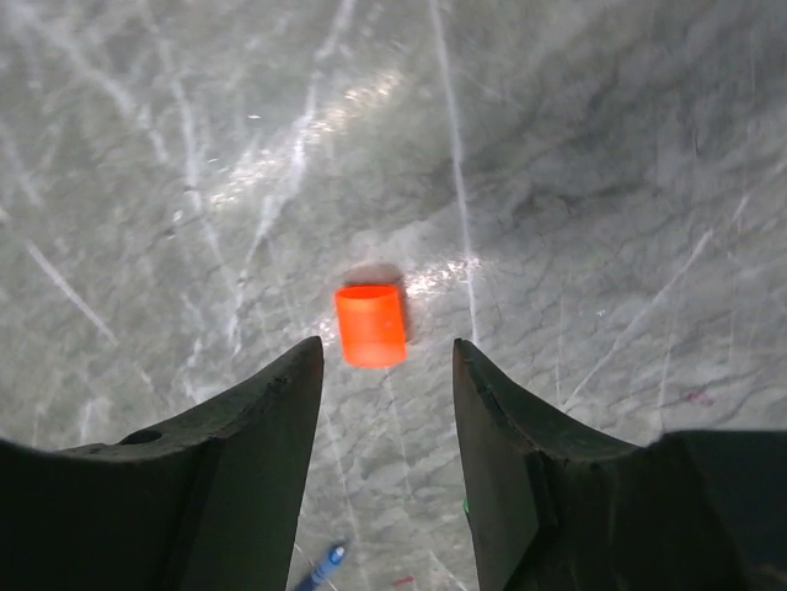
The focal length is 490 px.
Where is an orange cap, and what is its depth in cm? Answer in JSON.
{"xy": [367, 308], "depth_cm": 18.7}
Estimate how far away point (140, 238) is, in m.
0.209
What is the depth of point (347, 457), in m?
0.245
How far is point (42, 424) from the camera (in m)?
0.278
